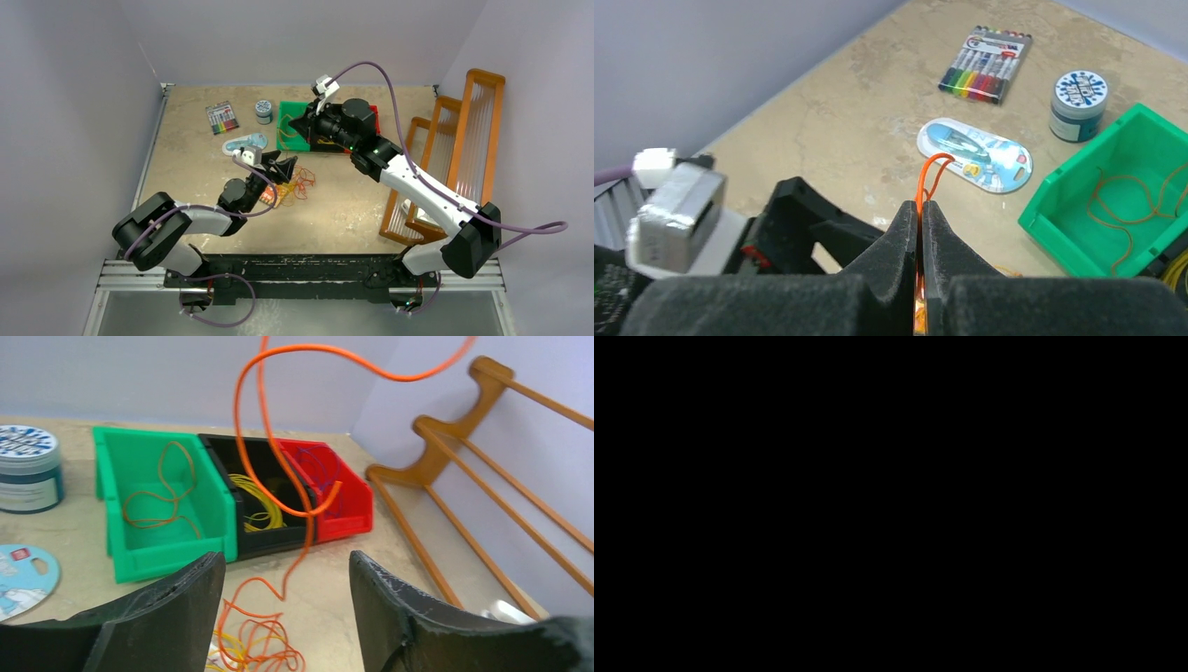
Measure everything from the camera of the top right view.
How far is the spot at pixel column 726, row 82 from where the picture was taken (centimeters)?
The spot at pixel column 726, row 82 lies at roughly 68.2cm from the camera.
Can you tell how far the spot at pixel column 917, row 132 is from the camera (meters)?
The spot at pixel column 917, row 132 appears at a camera distance of 0.563m.
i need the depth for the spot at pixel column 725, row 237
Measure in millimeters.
The camera sees the spot at pixel column 725, row 237 at a depth of 229mm.
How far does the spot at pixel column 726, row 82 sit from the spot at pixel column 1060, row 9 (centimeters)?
As the crow flies, the spot at pixel column 1060, row 9 to the spot at pixel column 726, row 82 is 57.4cm.
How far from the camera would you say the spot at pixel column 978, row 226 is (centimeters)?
The spot at pixel column 978, row 226 has a depth from the camera of 46.5cm.
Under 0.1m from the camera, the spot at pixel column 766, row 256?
no
